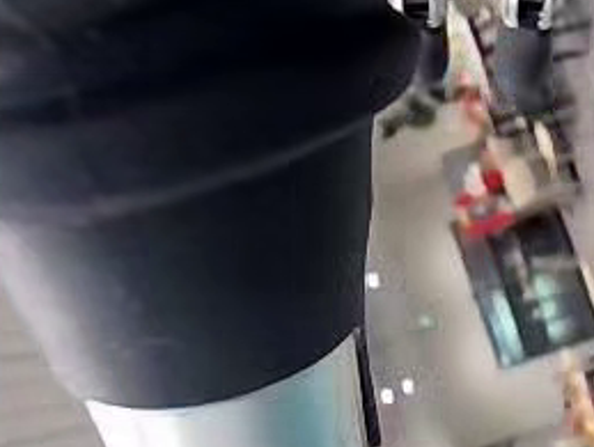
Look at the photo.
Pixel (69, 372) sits 70mm from the camera.
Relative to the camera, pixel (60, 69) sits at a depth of 52mm.
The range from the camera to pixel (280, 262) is 62mm.
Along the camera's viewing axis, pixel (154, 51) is 52mm out.
